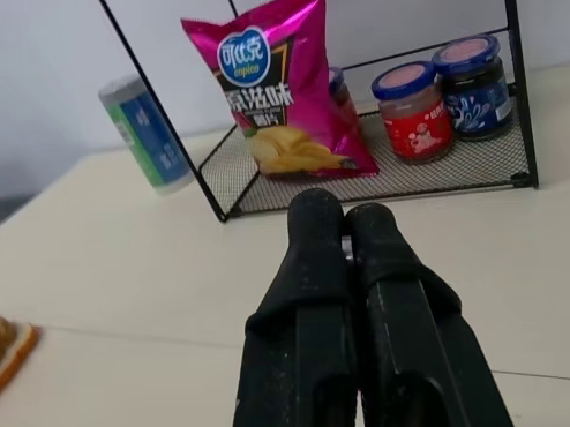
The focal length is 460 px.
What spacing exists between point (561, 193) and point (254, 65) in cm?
26.5

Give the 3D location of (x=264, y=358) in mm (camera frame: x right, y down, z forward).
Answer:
(-3, 20, 64)

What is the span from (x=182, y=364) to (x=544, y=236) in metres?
0.275

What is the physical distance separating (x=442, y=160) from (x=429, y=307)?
38.4cm

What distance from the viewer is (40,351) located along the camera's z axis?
0.430 meters

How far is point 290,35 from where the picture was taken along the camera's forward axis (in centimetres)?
36.8

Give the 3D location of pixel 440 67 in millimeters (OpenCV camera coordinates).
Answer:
(140, -132, 399)

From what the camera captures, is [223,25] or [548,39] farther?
[548,39]

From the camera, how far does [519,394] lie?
0.229 metres

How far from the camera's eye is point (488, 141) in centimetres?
41.9

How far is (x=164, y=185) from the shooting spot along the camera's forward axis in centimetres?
59.4

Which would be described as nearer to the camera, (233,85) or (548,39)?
(233,85)

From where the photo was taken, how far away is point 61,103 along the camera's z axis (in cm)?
84.7

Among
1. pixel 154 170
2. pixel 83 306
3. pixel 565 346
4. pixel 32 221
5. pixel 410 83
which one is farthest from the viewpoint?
pixel 32 221

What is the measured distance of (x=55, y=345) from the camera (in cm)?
43.0

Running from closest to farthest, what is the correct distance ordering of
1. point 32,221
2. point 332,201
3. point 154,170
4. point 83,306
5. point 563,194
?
point 332,201 < point 563,194 < point 83,306 < point 154,170 < point 32,221

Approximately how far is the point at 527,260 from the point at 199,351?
243 millimetres

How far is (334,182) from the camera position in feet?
1.510

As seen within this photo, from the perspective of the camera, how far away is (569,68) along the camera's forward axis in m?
0.470

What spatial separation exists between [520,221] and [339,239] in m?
0.287

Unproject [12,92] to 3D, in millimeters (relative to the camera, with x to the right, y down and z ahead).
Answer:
(-540, -239, 887)

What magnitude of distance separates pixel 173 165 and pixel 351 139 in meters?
0.259

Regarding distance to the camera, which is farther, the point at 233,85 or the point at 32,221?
the point at 32,221
